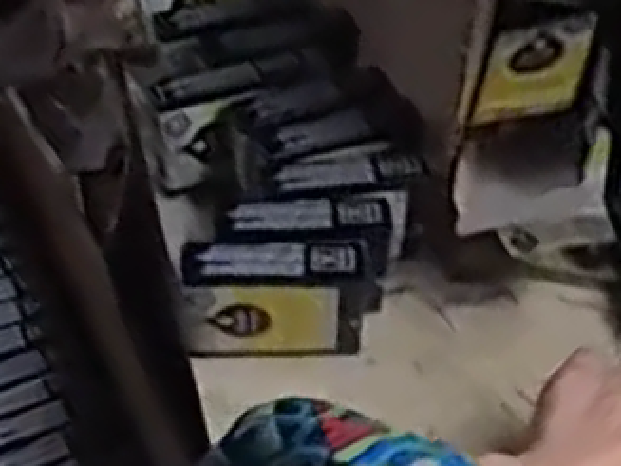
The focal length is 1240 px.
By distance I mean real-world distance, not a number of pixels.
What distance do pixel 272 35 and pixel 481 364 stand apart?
0.596 feet

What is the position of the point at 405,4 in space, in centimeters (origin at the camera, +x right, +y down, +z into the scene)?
(4.5, -10.7, 59.4)

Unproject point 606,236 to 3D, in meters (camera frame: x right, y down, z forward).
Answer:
(0.117, 0.002, 0.495)

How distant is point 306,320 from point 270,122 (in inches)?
3.69

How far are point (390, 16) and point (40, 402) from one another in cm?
27.2

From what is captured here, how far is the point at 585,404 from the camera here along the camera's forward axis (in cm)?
41.5

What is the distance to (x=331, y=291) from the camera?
1.604 ft

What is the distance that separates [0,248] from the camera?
722 mm

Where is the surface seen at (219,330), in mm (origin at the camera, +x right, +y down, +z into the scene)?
(-37, 40, 507)

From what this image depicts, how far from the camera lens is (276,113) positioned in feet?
1.789

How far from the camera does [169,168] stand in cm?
57.7

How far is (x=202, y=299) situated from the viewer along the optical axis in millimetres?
490

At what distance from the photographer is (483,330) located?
53.9 cm

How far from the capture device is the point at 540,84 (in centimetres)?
51.0

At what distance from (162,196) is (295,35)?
98 mm

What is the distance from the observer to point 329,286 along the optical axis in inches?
19.20

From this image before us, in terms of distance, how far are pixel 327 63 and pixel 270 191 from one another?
0.097 metres
